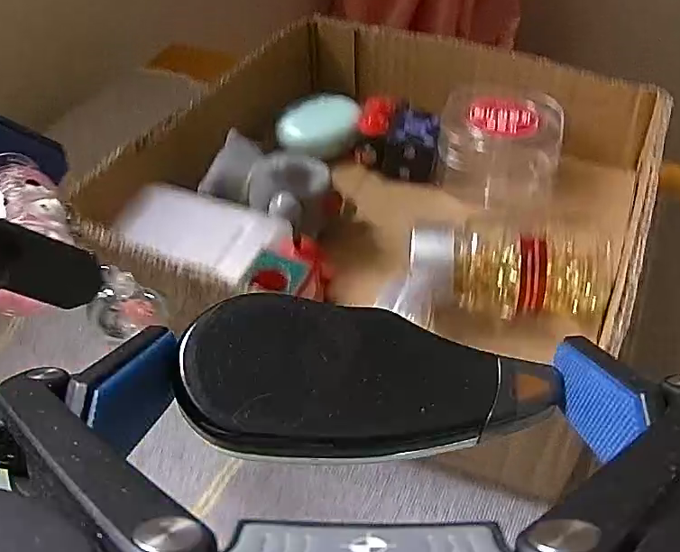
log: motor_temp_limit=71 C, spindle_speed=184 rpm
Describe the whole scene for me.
A gripper with blue pads is holding a smooth black object with a rounded end and a narrow end. Behind it is an open cardboard box with assorted items inside, including a pale blue-green rounded object, a clear container with a red label and a clear cylinder with gold contents. The box rests on a light grey surface, and some pinkish items sit to the left of it.
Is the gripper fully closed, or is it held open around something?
Held open around an object
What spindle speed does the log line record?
184 rpm
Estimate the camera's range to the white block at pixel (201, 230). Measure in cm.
roughly 31.5 cm
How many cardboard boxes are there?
One
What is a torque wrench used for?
It is used to tighten a bolt or nut to a set torque.
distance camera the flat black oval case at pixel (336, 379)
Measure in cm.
roughly 12.9 cm
